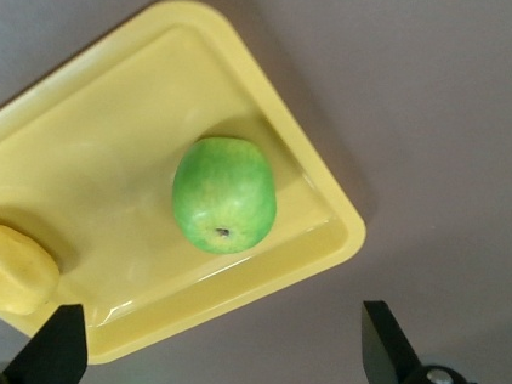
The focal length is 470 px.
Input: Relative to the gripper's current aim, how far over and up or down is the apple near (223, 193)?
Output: 0.9 cm to the left and 0.7 cm up.
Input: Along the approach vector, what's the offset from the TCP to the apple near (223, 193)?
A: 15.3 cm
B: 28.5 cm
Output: A: 15.3 cm
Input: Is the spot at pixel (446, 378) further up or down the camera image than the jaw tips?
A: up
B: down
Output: B: down
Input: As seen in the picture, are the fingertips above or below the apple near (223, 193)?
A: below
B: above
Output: A: below
